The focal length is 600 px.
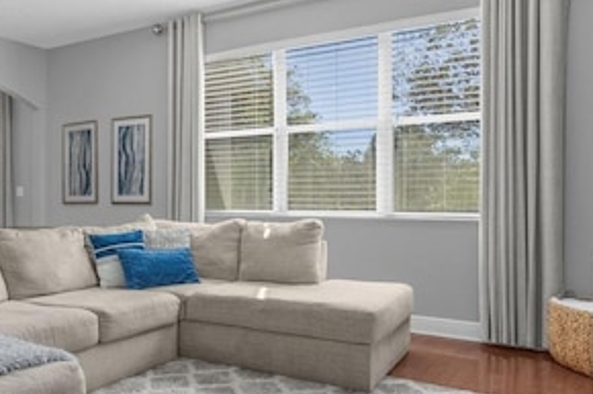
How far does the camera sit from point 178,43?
213 inches

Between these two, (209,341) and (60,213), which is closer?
(209,341)

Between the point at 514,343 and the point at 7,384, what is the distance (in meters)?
3.39

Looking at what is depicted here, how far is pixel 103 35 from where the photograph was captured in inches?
233

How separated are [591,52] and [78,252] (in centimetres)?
340

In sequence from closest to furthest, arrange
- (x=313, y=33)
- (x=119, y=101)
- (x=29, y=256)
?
(x=29, y=256) < (x=313, y=33) < (x=119, y=101)

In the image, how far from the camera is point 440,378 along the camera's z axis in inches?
136

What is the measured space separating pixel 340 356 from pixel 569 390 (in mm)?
1173

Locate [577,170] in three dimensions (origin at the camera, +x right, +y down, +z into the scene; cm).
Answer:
(168, -16, 413)

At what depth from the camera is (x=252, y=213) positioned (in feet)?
17.2

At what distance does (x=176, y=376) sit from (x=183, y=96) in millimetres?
2934

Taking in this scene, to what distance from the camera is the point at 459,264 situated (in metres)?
4.47

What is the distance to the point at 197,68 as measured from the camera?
5322 mm

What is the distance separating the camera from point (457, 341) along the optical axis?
434 cm

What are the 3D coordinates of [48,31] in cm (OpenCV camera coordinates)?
(-249, -167, 568)

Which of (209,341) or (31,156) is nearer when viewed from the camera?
(209,341)

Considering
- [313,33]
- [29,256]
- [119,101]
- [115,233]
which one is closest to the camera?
[29,256]

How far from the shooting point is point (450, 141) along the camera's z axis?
452 cm

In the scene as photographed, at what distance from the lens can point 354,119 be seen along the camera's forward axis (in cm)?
483

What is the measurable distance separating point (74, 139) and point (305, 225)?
3.33 m

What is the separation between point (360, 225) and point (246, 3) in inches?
83.0

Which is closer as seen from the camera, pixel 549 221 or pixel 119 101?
pixel 549 221

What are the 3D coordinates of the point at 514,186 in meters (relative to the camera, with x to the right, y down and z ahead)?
(1.34, -0.06, 4.19)
